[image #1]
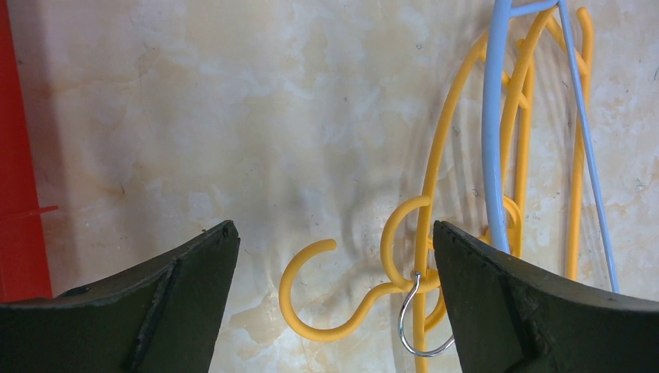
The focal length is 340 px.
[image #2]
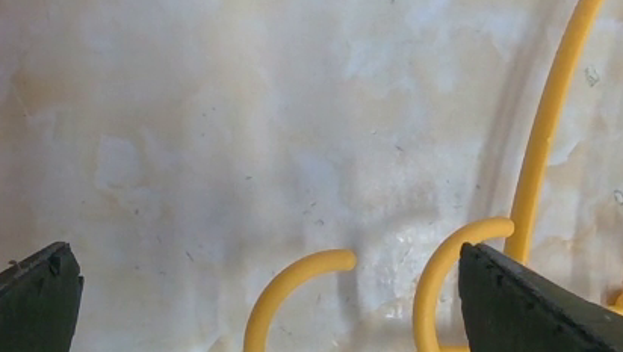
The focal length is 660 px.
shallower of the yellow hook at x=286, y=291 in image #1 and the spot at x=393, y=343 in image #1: yellow hook at x=286, y=291 in image #1
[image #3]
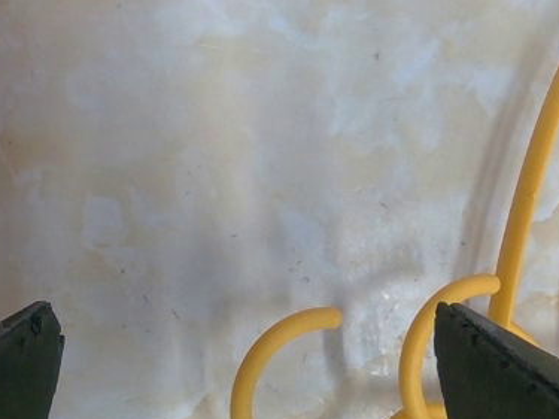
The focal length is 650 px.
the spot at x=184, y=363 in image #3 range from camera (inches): 8.2
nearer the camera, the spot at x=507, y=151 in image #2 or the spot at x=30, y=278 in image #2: spot at x=30, y=278 in image #2
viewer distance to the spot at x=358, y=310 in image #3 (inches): 8.8
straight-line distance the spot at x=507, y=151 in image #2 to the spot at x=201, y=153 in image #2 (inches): 4.3
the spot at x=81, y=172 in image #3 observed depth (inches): 7.9
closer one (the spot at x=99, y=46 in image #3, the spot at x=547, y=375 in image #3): spot at x=547, y=375 in image #3
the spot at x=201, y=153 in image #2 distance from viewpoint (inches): 8.3
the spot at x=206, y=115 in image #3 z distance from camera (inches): 8.3
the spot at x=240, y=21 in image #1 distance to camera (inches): 7.6
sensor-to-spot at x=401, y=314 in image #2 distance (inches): 9.1
